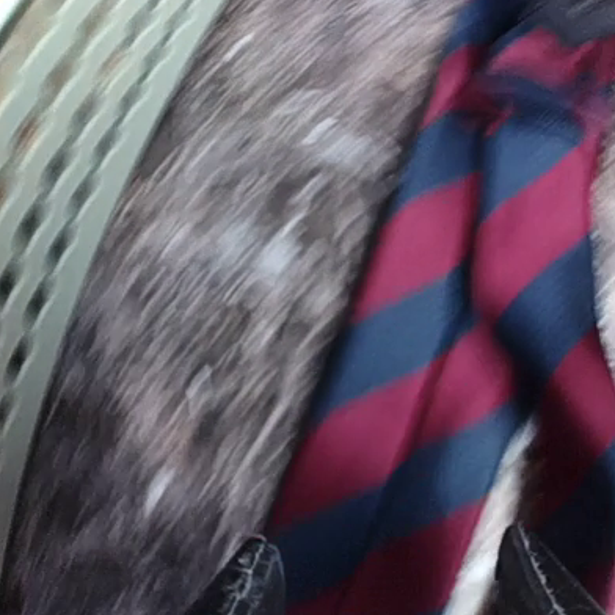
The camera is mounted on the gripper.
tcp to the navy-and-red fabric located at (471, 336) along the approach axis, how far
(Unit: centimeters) Around 5.3 cm forward.
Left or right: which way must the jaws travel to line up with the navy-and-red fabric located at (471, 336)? The navy-and-red fabric located at (471, 336)? right.
